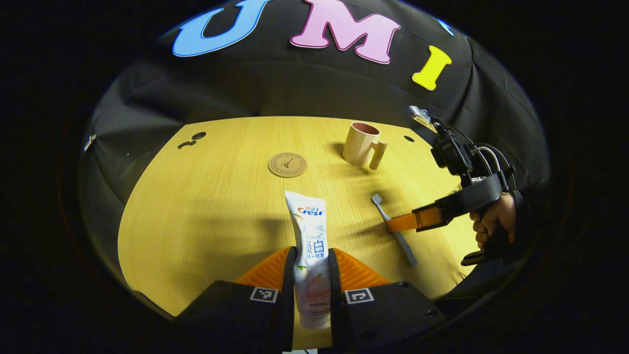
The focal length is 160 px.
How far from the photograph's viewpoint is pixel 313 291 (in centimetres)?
9.6

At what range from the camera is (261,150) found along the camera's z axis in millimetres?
385

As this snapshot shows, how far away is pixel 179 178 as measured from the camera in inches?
10.84

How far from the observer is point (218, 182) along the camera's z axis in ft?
0.959

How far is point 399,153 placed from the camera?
1.595ft

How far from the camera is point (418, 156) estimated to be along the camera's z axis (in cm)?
50.1

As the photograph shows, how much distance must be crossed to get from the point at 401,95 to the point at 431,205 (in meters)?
0.563

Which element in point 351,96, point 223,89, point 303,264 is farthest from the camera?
point 351,96

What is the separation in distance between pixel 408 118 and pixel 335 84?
410 mm

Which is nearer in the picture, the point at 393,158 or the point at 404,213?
the point at 404,213

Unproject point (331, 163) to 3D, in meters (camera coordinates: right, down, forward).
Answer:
(0.041, -0.050, 0.385)

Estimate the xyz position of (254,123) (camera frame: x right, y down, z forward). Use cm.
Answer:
(-21.0, -23.1, 48.8)

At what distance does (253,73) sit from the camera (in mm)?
348

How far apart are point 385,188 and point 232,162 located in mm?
373

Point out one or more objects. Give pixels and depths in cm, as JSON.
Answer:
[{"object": "beige cup", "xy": [361, 144], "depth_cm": 35.0}, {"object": "yellow wooden bench", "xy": [196, 206], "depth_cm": 24.0}, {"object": "white toothpaste", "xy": [310, 231], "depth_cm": 13.2}, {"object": "toothbrush", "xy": [404, 247], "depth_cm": 23.6}, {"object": "round coaster", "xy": [287, 165], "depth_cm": 35.7}]

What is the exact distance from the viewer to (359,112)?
56.3cm

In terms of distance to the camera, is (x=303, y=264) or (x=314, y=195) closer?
(x=303, y=264)

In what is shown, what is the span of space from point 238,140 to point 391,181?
442 millimetres
